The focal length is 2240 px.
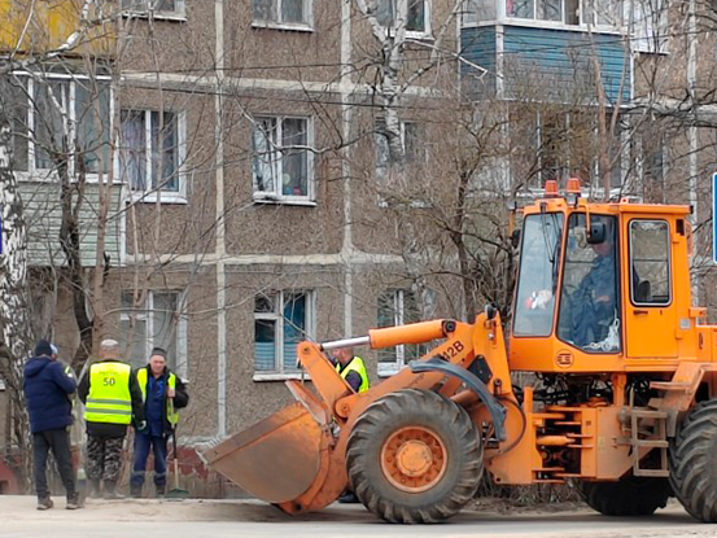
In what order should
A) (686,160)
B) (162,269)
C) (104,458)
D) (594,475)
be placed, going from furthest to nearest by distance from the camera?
1. (686,160)
2. (162,269)
3. (104,458)
4. (594,475)

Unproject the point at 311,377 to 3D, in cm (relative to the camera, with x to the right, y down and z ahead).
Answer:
(-46, 108, 2216)

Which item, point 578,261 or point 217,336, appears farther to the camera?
point 217,336

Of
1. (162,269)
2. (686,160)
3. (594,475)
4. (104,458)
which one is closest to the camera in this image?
(594,475)

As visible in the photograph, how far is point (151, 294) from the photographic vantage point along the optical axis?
3730 cm

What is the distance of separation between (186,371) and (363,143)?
17.8 ft

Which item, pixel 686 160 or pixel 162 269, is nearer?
pixel 162 269

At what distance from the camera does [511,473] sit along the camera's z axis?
71.9 ft

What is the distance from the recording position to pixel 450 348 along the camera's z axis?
2211 centimetres

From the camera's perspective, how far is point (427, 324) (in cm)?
2238

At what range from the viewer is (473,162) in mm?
25582

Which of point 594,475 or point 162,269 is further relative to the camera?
point 162,269

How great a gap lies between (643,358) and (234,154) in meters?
17.1

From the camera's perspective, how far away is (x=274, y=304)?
40.1m

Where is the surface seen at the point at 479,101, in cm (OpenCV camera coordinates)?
(145, -202, 2700)

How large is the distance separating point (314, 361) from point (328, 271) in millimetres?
18277

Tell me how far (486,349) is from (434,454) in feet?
3.91

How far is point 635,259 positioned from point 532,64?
28.9ft

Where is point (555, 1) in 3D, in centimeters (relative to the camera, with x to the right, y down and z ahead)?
(364, -494, 4137)

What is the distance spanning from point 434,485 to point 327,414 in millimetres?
1306

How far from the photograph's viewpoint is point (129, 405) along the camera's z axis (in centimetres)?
2594

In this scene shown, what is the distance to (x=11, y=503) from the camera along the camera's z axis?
24.1m

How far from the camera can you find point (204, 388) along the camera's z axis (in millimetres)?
38410
